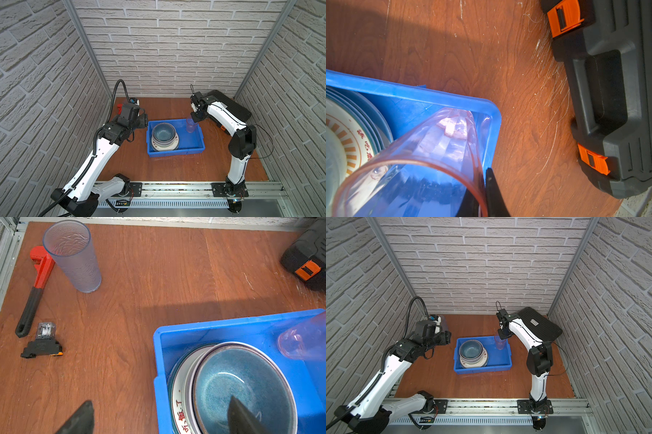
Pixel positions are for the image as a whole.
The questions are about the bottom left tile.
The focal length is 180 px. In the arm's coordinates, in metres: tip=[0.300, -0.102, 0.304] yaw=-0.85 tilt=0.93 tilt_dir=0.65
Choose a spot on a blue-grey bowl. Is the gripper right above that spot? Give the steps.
Blue-grey bowl: pixel (242, 393)
Where the gripper would land: (145, 403)
Offset right in the picture ≈ 0.159 m
Offset up in the picture ≈ 0.012 m
Picture right, in the arm's axes = (cos(yaw), sin(yaw)) = (cos(-0.85), sin(-0.85)) = (0.660, -0.751)
Picture up, in the arm's axes = (-sin(yaw), cos(yaw)) = (0.751, 0.660)
Move = offset right × picture right + offset up × picture up = 0.159 × (0.660, -0.751) + 0.012 × (0.751, 0.660) = (0.114, -0.111) m
Target = tip + move = (0.300, -0.102) + (0.114, -0.111) = (0.414, -0.213) m
Distance to move = √(0.114² + (-0.111)²) = 0.159 m
Lined up (within 0.02 m)? 0.159 ≥ 0.02, so no
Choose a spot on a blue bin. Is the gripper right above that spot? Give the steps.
Blue bin: pixel (242, 320)
Where the gripper would land: (145, 403)
Offset right in the picture ≈ 0.175 m
Offset up in the picture ≈ 0.130 m
Picture right, in the arm's axes = (cos(yaw), sin(yaw)) = (cos(-0.85), sin(-0.85)) = (0.660, -0.751)
Picture up, in the arm's axes = (-sin(yaw), cos(yaw)) = (0.751, 0.660)
Move = offset right × picture right + offset up × picture up = 0.175 × (0.660, -0.751) + 0.130 × (0.751, 0.660) = (0.213, -0.046) m
Target = tip + move = (0.300, -0.102) + (0.213, -0.046) = (0.513, -0.148) m
Distance to move = √(0.213² + (-0.046)²) = 0.218 m
Lined up (within 0.02 m)? 0.218 ≥ 0.02, so no
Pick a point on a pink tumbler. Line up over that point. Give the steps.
Pink tumbler: pixel (319, 340)
Where the gripper would land: (145, 403)
Offset right in the picture ≈ 0.289 m
Offset up in the picture ≈ 0.087 m
Picture right, in the arm's axes = (cos(yaw), sin(yaw)) = (cos(-0.85), sin(-0.85)) = (0.660, -0.751)
Picture up, in the arm's axes = (-sin(yaw), cos(yaw)) = (0.751, 0.660)
Move = offset right × picture right + offset up × picture up = 0.289 × (0.660, -0.751) + 0.087 × (0.751, 0.660) = (0.256, -0.160) m
Target = tip + move = (0.300, -0.102) + (0.256, -0.160) = (0.556, -0.262) m
Distance to move = √(0.256² + (-0.160)²) = 0.302 m
Lined up to begin with (within 0.02 m)? 0.302 ≥ 0.02, so no
